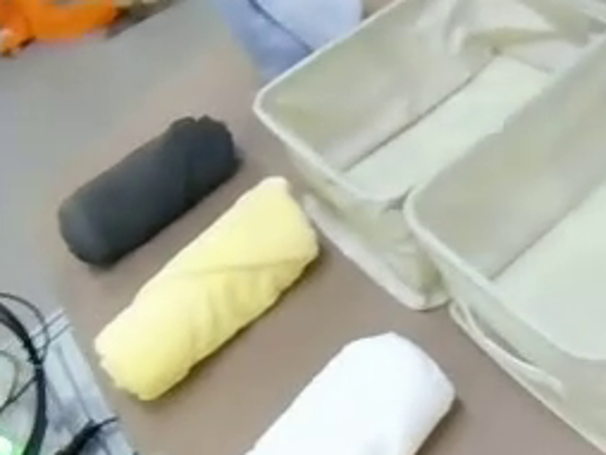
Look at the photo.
<question>Reading the photo right to left like a line of Arabic text, do you come to the dark grey towel at (180, 167) before or after the photo's centre?</question>
<answer>after</answer>
<question>If the camera pans steadily, which direction, left or right, makes the dark grey towel at (180, 167) drop out of view soonest?</question>
<answer>right</answer>
